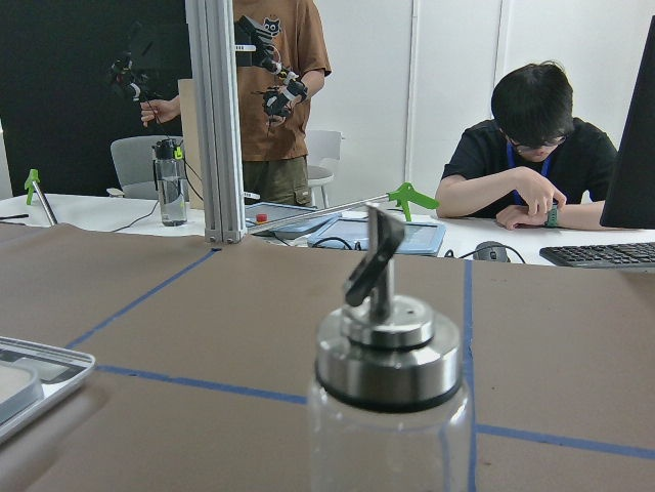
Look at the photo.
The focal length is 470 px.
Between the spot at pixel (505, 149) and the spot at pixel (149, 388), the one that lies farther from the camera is the spot at pixel (505, 149).
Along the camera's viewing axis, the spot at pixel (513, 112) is 1111mm out.
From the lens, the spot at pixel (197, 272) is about 688mm away.
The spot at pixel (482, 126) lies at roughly 1430mm from the camera.
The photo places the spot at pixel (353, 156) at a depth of 2633mm.
